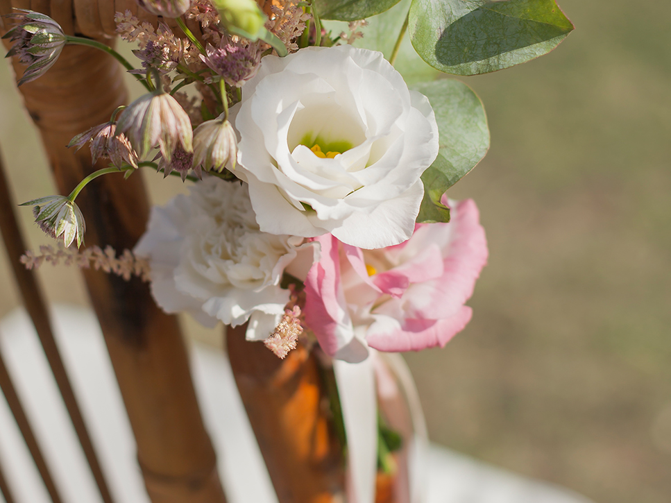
What's the z-distance of the dried flower sprig near <91, 261> from the camera? A rough figure will do. Write numbers in words.
fifty-nine centimetres
What's the distance from my viewpoint to the spot at <134, 318>? A rough figure will do. Write numbers in words.
sixty-four centimetres
What's the distance from my viewpoint to the spot at <135, 350>? A rough figure will do. Write numbers in words.
sixty-five centimetres
